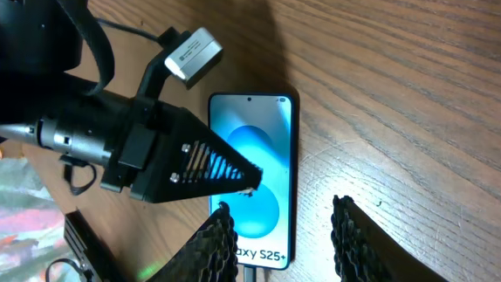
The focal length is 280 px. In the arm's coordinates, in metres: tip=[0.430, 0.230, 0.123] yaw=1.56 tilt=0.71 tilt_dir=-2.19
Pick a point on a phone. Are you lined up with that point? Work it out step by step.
Phone: pixel (252, 120)
Where the gripper would land if lowered vertically: (379, 166)
Offset right in the image ≈ -0.106 m
Offset up in the image ≈ 0.030 m
Image right, in the arm's axes = (cos(yaw), sin(yaw)) = (cos(1.56), sin(1.56)) = (0.011, 1.000)
Image up, in the arm's axes = (-sin(yaw), cos(yaw)) = (-1.000, 0.011)
Move = offset right × image right + offset up × image up = -0.106 × (0.011, 1.000) + 0.030 × (-1.000, 0.011) = (-0.031, -0.106) m
Goal = tip + move = (0.430, 0.230) + (-0.031, -0.106) = (0.399, 0.124) m
Distance to move = √((-0.031)² + (-0.106)²) = 0.110 m
Lined up (within 0.02 m)? 0.110 ≥ 0.02, so no
